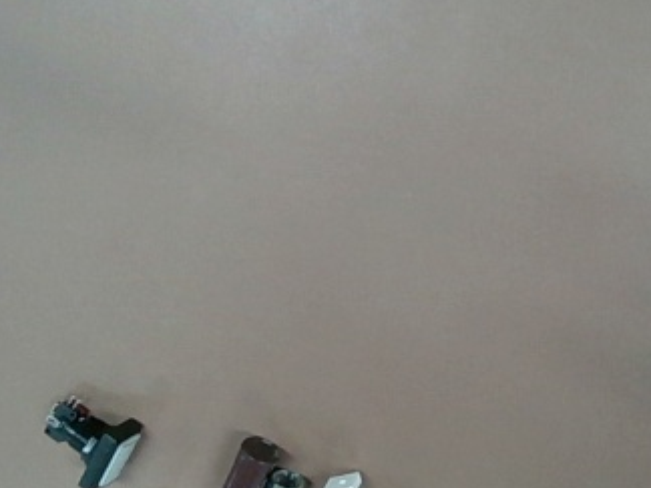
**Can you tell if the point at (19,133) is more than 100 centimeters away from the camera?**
no

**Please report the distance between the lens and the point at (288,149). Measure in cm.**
53.4 centimeters, roughly.

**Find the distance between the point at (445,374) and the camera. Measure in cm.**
The camera is 54.3 centimeters from the point at (445,374).

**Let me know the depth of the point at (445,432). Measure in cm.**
55.2 centimeters.

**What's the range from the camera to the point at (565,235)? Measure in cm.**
50.5 centimeters from the camera.

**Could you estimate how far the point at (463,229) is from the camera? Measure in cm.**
It's roughly 51.9 centimeters from the lens.

